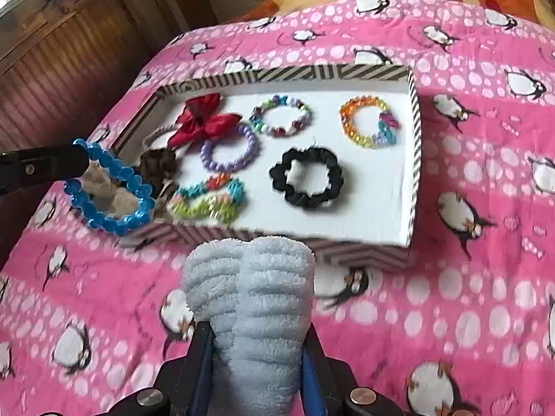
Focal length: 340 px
- Which direction, left or right, would the black scrunchie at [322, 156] need to go to end up on the other side of the red bow as seen by the camera?
= left
- Which side of the black scrunchie, left or right, should a spoon go if it must sit between the black scrunchie and the red bow in the picture?
= left
